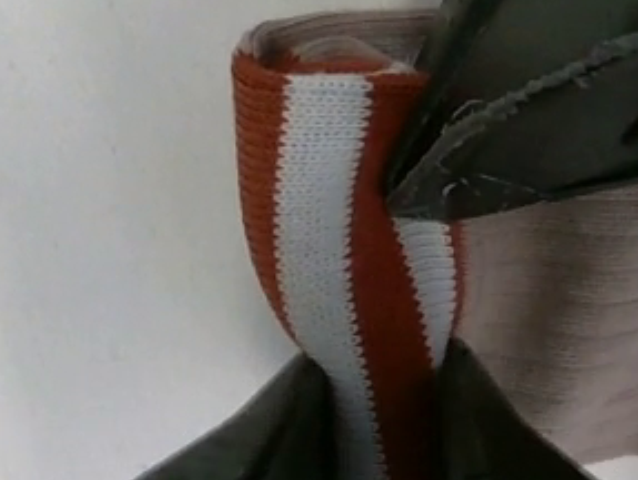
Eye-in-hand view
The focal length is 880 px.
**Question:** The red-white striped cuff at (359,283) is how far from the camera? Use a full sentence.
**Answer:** Seen from the camera, the red-white striped cuff at (359,283) lies at a depth of 0.122 m.

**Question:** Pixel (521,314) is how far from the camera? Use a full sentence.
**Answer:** Seen from the camera, pixel (521,314) lies at a depth of 0.152 m.

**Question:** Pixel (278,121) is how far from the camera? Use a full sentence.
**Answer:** Seen from the camera, pixel (278,121) lies at a depth of 0.115 m.

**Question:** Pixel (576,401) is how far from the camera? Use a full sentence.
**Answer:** Seen from the camera, pixel (576,401) lies at a depth of 0.160 m.

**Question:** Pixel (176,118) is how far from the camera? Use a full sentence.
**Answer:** Seen from the camera, pixel (176,118) lies at a depth of 0.138 m.

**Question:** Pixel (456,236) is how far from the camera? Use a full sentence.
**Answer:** Seen from the camera, pixel (456,236) lies at a depth of 0.126 m.

